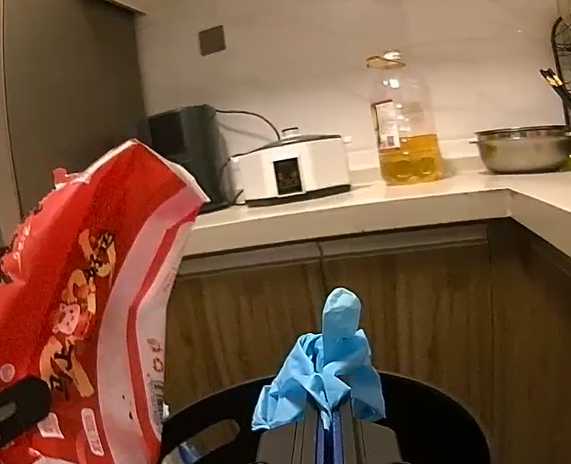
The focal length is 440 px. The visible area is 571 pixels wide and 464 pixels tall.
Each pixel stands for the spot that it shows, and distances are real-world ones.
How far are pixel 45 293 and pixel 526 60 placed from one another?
4.359ft

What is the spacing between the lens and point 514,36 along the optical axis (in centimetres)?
106.9

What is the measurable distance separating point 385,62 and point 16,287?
101.9cm

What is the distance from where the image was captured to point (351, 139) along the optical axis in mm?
1244

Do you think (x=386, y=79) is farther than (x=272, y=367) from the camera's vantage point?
Yes

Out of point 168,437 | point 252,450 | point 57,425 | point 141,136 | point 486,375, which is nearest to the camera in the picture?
point 57,425

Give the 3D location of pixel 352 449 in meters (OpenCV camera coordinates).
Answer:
(0.015, 0.049, 0.089)

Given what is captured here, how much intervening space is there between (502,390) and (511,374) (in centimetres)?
4.5

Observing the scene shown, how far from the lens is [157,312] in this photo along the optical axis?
0.20m

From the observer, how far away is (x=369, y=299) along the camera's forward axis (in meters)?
0.75

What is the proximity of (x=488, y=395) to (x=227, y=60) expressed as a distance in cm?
118.5

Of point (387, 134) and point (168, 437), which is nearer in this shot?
point (168, 437)

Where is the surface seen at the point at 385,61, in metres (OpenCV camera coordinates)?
(0.234, -0.423, 0.993)

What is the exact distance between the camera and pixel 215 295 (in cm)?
82.8

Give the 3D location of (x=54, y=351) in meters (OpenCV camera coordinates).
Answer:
(-0.096, 0.046, 0.157)

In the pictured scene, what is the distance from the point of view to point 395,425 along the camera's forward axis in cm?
29.2

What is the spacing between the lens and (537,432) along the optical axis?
1.925 ft

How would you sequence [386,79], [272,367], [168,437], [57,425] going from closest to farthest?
[57,425]
[168,437]
[272,367]
[386,79]

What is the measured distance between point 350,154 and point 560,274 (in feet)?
2.74

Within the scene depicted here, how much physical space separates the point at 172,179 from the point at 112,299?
0.199ft

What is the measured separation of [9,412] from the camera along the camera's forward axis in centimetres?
12.6

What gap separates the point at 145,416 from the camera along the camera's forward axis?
0.611 ft

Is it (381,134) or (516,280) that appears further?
(381,134)
